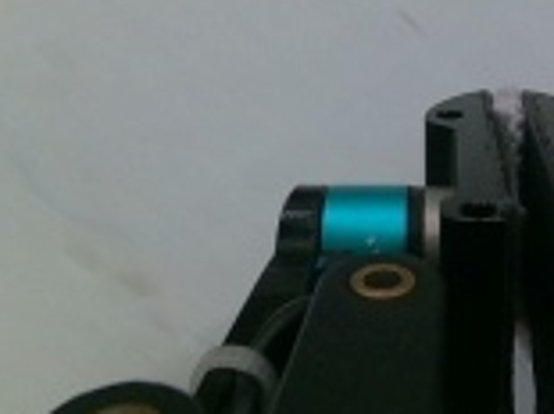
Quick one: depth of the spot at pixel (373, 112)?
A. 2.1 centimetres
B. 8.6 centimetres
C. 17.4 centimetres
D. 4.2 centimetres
C
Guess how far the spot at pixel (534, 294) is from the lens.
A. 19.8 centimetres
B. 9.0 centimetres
B
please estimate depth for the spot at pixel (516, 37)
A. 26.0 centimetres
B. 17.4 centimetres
B
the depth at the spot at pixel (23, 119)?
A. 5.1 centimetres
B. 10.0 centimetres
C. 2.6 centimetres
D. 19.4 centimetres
D
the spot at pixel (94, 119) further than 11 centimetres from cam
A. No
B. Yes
B
